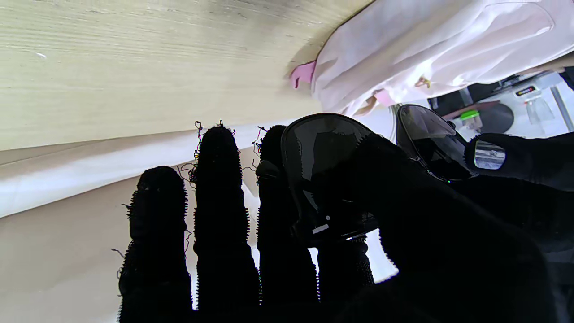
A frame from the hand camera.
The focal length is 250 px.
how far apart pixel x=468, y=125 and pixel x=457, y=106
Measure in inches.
Straight line: 10.6 inches.
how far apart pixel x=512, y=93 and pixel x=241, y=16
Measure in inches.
Straight line: 110.4 inches.
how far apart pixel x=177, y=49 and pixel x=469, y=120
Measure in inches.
Straight line: 120.9 inches.
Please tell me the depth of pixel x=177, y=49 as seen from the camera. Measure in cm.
About 26.6 centimetres from the camera.
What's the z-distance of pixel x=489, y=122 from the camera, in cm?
Its depth is about 238.4 centimetres.
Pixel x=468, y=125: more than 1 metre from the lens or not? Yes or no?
Yes
